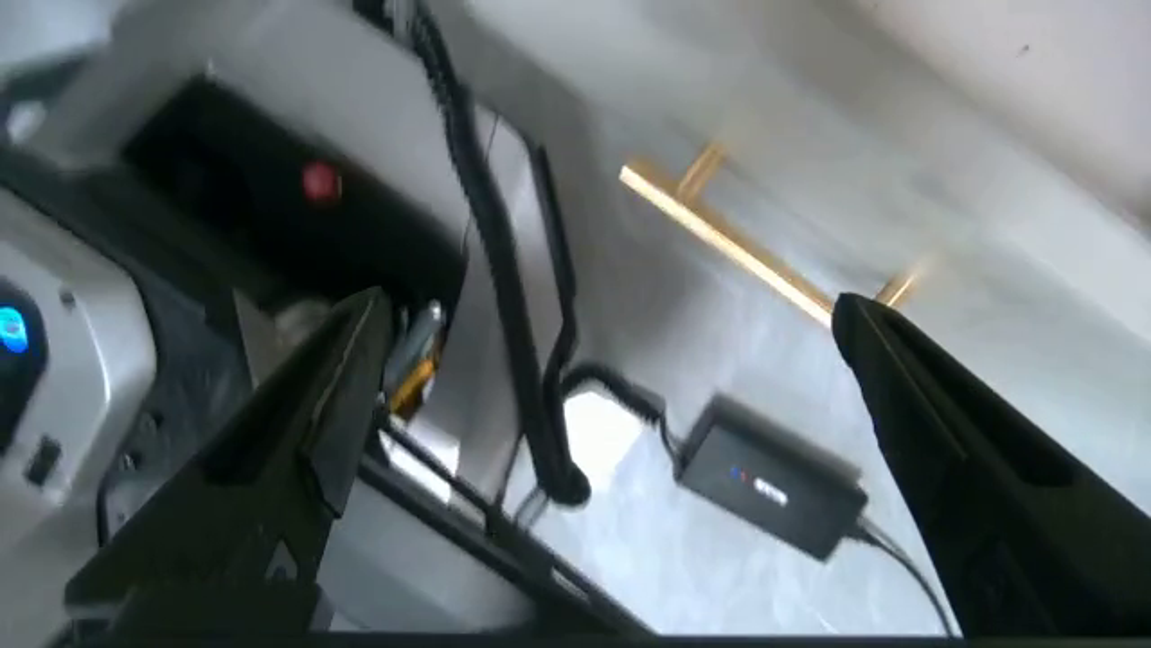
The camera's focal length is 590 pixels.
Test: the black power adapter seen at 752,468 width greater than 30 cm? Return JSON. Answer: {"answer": false}
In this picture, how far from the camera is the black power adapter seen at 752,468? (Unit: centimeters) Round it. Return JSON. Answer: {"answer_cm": 73}
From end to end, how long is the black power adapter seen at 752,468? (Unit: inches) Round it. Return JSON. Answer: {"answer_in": 9}
